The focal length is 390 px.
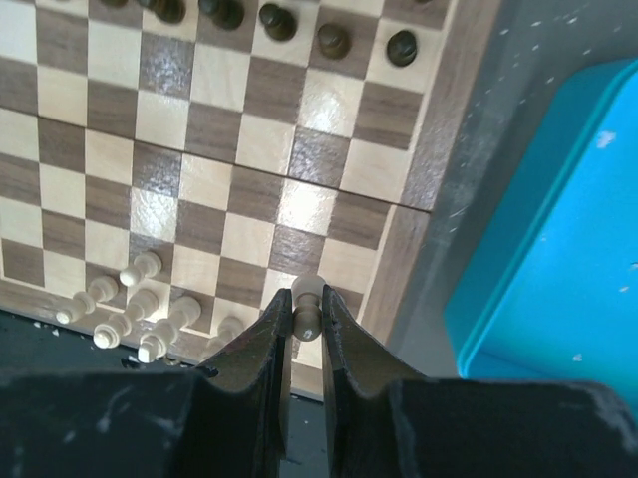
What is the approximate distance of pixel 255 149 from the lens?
218mm

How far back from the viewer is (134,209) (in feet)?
0.79

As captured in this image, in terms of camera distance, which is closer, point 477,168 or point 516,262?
point 516,262

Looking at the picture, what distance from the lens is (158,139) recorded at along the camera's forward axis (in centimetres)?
22.4

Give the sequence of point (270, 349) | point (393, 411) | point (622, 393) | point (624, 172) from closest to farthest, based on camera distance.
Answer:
point (393, 411), point (270, 349), point (624, 172), point (622, 393)

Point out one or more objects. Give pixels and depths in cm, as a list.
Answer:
- blue tray (558, 250): 23.7 cm

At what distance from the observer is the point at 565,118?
0.19 m

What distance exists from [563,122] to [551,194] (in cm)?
4.0

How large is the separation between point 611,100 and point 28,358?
0.43 metres

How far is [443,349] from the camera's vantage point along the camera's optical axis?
0.27 meters

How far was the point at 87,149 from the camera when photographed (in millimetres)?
232

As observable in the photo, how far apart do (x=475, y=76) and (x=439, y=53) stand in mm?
21

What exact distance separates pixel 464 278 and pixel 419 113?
10.7 cm

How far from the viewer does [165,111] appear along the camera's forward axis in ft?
0.72

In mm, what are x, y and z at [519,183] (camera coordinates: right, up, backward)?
(112, 33, -216)

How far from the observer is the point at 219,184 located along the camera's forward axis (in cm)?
22.8

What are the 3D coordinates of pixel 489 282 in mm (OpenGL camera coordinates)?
(92, -21, -208)

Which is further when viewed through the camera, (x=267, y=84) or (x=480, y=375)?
(x=480, y=375)
